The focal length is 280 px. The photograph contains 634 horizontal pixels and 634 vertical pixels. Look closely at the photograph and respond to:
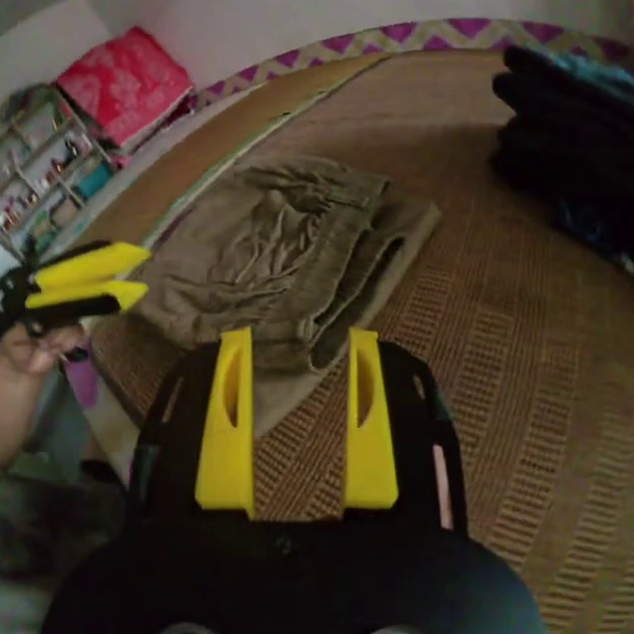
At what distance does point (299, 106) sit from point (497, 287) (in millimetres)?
964

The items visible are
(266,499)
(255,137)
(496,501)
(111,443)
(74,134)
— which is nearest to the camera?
(496,501)

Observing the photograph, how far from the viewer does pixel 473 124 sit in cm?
46.8

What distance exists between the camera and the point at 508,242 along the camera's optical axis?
29.1 cm

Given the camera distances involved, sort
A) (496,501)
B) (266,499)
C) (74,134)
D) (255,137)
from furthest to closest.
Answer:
(74,134) > (255,137) > (266,499) > (496,501)

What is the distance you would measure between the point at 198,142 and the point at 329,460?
1351mm

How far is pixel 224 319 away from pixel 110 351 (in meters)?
0.286

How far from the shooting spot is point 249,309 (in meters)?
0.342

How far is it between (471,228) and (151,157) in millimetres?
1849

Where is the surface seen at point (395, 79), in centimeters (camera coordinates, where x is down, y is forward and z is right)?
(-82.5, 78.5, 28.3)

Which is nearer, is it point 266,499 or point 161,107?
point 266,499

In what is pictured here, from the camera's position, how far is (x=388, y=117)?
1.923ft

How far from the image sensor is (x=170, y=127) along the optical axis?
193.3 centimetres

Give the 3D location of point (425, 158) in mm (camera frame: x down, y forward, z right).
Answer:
(-273, 435, 189)

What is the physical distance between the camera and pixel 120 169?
1.918 meters

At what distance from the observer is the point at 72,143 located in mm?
1641

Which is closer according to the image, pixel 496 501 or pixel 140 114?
pixel 496 501

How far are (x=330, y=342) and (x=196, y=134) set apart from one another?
149.5cm

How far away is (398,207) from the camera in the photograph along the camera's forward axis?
368mm

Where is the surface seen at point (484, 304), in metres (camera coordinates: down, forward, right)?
(-0.014, 0.264, 0.170)

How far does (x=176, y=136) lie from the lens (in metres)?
1.503

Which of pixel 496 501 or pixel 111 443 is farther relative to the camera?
pixel 111 443

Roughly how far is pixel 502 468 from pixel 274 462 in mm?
204
